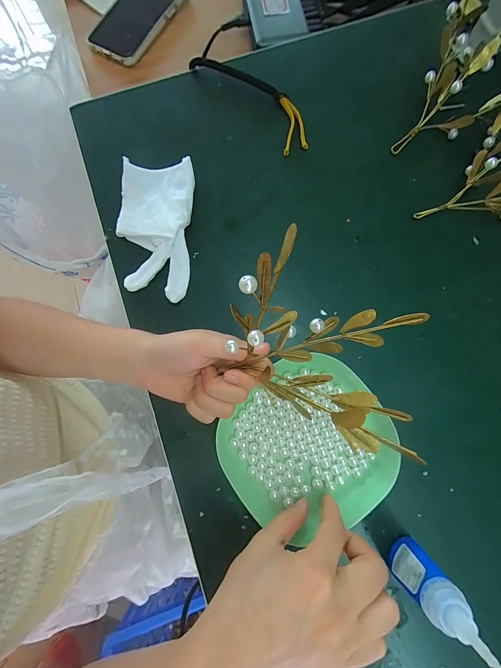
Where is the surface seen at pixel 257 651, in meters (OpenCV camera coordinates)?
(0.004, 0.184, 0.162)

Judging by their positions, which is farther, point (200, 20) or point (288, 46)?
point (200, 20)

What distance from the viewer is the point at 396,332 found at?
0.950 ft

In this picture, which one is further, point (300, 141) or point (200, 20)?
point (200, 20)

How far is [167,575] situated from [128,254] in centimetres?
43.2

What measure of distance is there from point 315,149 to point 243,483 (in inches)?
14.43

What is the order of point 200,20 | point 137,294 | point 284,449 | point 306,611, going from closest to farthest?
point 306,611 → point 284,449 → point 137,294 → point 200,20

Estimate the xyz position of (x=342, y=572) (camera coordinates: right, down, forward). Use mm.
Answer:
(62, 160, 188)

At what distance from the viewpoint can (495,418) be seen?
10.88 inches

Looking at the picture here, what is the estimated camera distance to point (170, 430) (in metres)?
0.277

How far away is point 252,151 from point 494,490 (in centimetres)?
43.5

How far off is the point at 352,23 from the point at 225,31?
17.0 cm

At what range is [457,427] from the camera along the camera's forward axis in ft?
0.904

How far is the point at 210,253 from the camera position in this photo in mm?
309

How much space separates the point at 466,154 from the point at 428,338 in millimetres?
227

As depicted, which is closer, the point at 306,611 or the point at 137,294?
the point at 306,611

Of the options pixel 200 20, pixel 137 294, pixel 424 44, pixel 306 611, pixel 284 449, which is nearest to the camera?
pixel 306 611

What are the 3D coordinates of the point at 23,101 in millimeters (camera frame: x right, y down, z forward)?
(-338, -346, 417)

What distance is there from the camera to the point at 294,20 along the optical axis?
364 millimetres

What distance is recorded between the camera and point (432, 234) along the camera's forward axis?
1.013ft

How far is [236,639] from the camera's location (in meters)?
0.165

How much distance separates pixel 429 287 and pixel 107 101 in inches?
17.39

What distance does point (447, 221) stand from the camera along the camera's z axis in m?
0.309
